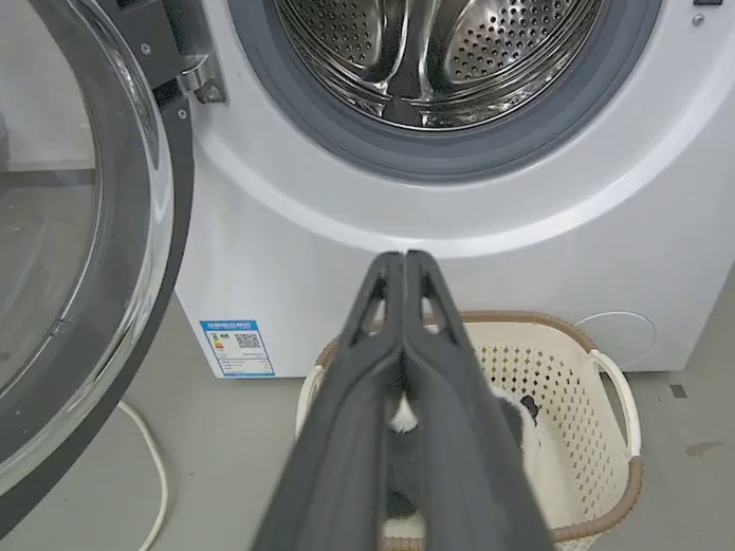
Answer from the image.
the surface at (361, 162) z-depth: 49 cm
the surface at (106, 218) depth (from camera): 36 cm
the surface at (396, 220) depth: 53 cm
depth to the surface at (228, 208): 52 cm
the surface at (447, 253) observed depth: 53 cm
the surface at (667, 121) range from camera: 42 cm
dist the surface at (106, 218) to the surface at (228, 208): 16 cm
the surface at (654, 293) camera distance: 54 cm
